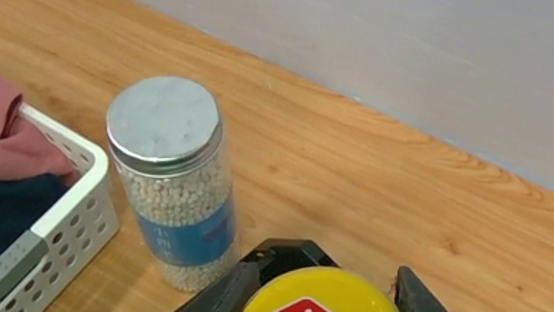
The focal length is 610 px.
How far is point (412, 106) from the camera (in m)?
0.496
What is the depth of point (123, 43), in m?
0.541
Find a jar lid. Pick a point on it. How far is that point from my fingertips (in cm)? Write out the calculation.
Where the fingertips would meet: at (322, 279), depth ~ 14.9 cm
Jar lid: at (164, 115), depth ~ 30.6 cm
Ahead = object depth - fingertip depth = 30.6 - 14.9 = 15.7 cm
Right of the fingertips ~ -8.6 cm
Down from the fingertips ~ -6.2 cm
Total distance = sqrt(ahead**2 + right**2 + down**2) = sqrt(15.7**2 + (-8.6)**2 + (-6.2)**2) = 18.9 cm
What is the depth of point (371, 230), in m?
0.453
